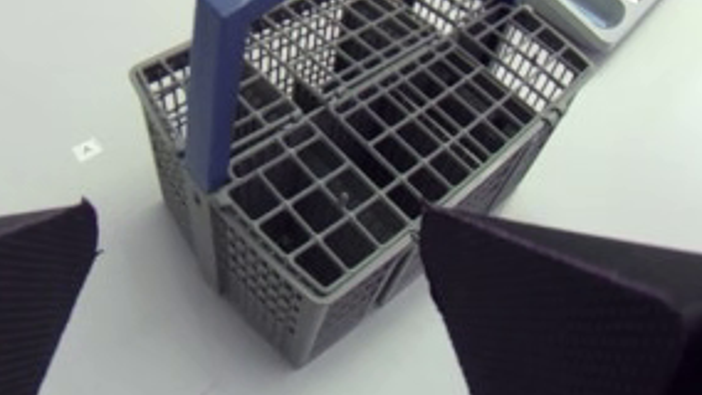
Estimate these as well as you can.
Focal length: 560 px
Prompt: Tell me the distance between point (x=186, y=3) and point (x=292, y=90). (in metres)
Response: About 0.250 metres apart.

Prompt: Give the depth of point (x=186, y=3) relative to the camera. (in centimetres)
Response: 45.6 centimetres or so.

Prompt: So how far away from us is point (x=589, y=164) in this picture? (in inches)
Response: I'd say 16.6 inches.

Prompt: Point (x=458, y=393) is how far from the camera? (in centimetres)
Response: Approximately 31.4 centimetres.

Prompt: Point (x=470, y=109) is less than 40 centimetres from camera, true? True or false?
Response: true

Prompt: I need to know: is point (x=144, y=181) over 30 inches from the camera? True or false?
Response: false

